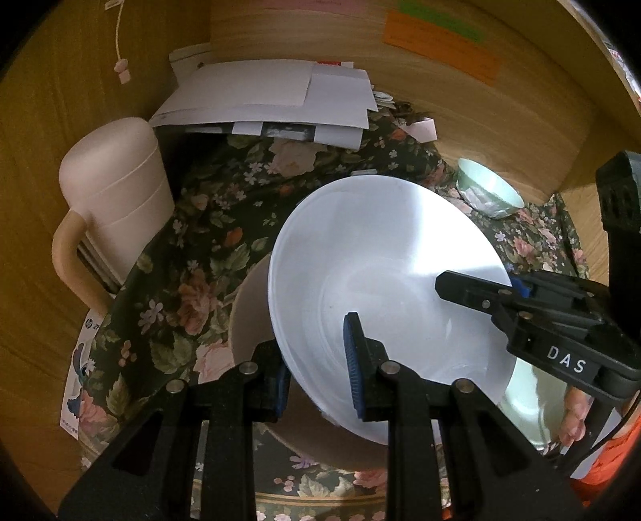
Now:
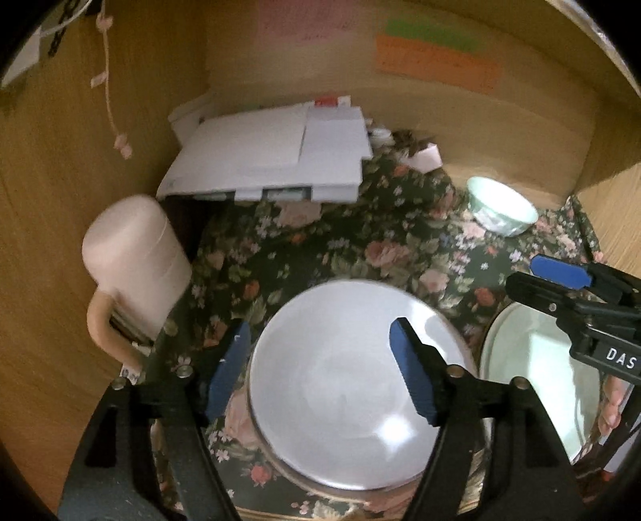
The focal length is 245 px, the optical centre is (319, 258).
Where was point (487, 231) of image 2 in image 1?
[473, 210]
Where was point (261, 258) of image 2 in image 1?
[246, 206]
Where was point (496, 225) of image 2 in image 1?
[484, 204]
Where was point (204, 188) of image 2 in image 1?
[200, 120]
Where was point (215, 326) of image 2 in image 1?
[193, 271]
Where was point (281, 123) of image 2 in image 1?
[285, 72]
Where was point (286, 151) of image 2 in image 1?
[291, 94]
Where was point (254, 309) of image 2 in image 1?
[237, 256]
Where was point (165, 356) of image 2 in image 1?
[135, 297]
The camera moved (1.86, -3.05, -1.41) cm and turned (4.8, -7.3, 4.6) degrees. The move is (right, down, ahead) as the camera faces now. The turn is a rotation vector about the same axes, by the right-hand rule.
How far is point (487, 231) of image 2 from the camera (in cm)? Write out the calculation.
Match in image 1: (473, 210)
Lens distortion: too large to triangulate
Depth ~ 32.2 cm
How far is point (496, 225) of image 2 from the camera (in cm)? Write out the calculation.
Match in image 1: (484, 204)
Lens distortion: too large to triangulate
Depth ~ 30.0 cm
